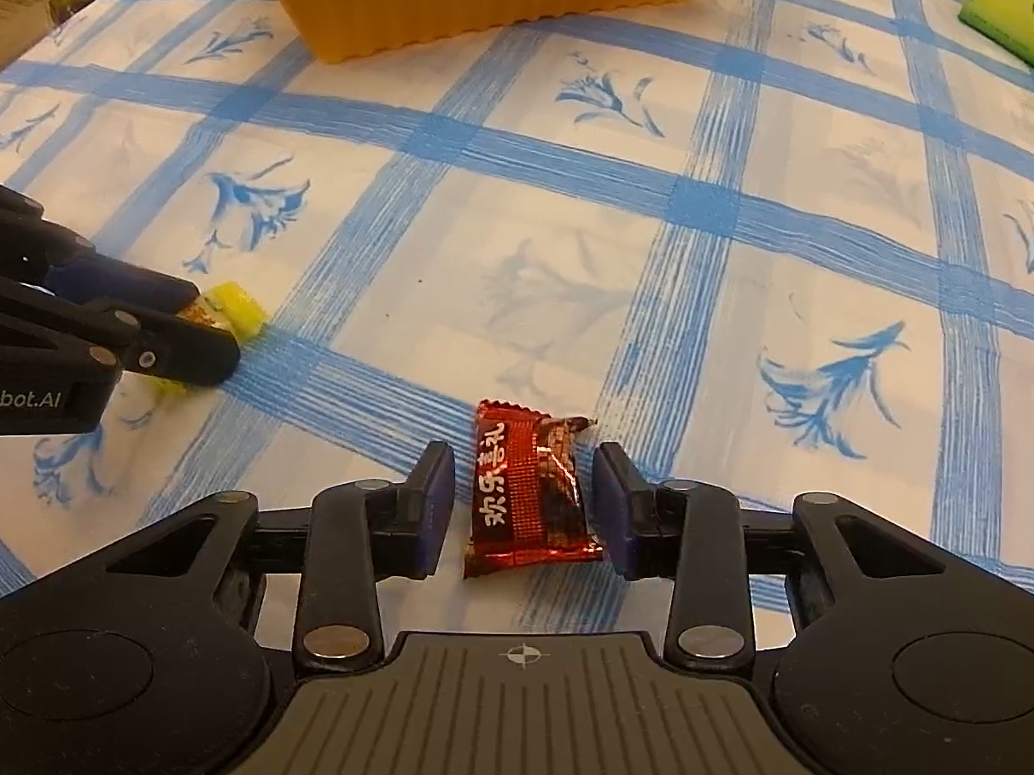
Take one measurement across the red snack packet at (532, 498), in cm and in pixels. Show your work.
Real span ≈ 3.8 cm
Opposite edges: (532, 410), (532, 565)
Span in pixels = 565 − 410 = 155 px
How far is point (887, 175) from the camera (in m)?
0.246
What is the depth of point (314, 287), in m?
0.212
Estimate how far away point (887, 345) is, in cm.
19.3
